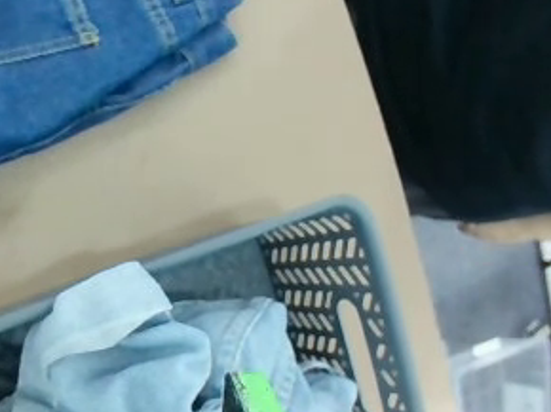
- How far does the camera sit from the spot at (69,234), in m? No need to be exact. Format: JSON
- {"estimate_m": 0.43}
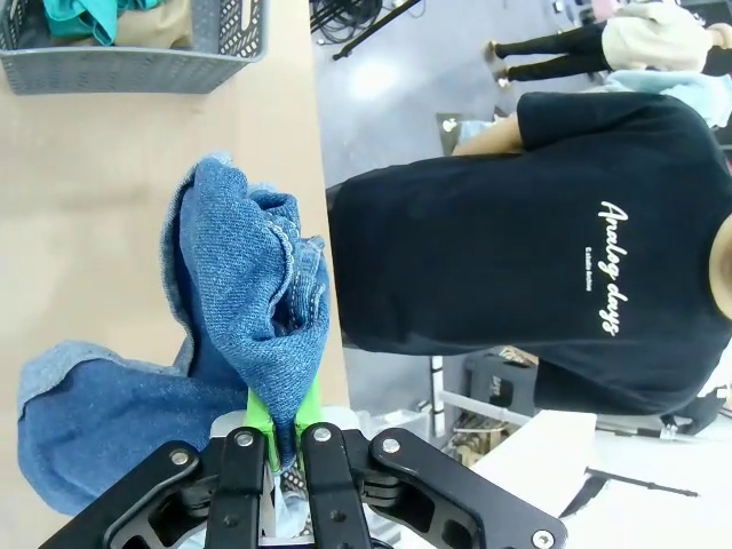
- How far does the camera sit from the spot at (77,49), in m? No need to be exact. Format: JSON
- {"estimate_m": 0.26}
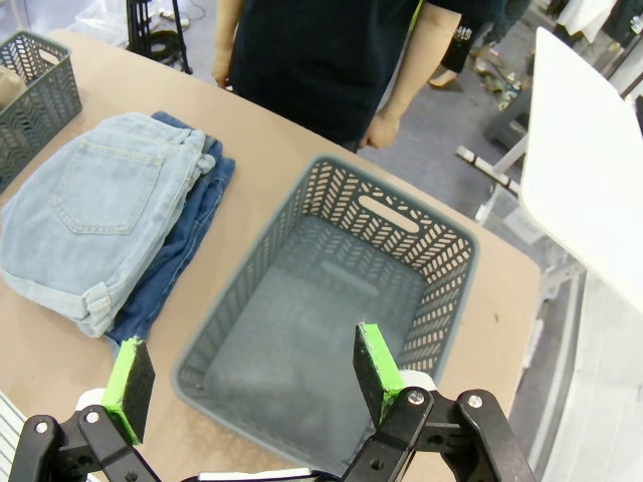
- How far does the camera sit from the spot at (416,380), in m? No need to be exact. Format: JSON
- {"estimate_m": 0.11}
